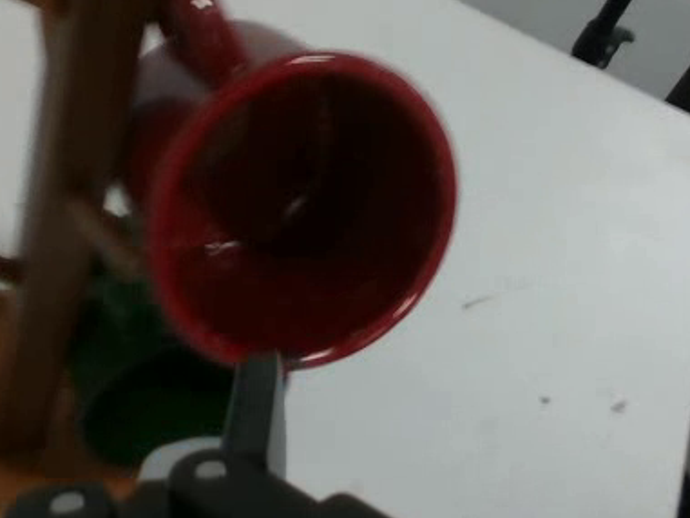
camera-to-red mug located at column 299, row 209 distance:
37 cm
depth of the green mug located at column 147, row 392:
43 cm
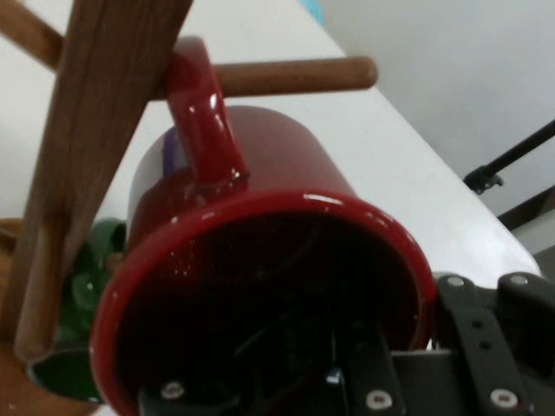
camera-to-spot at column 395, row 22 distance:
90 cm
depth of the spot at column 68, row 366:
25 cm
